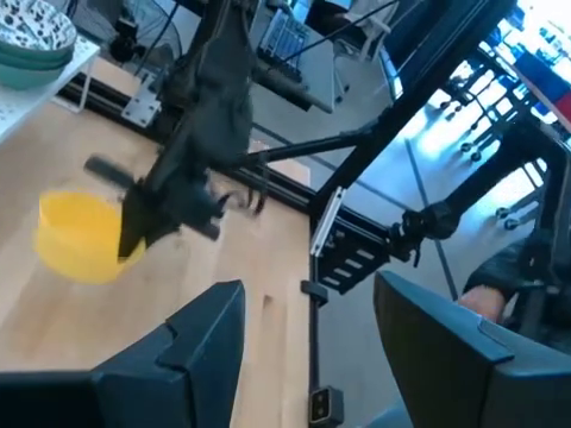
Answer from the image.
Camera-to-point (x=206, y=272) range?
a: 0.24 metres
b: 0.62 metres
c: 0.39 metres
-> b
Camera-to-point (x=52, y=186) range?
a: 1.24 metres
b: 0.26 metres
c: 2.72 metres
d: 0.57 metres
-> d
Camera-to-point (x=319, y=44) range?
a: 3.16 metres
b: 2.14 metres
c: 1.45 metres
-> c
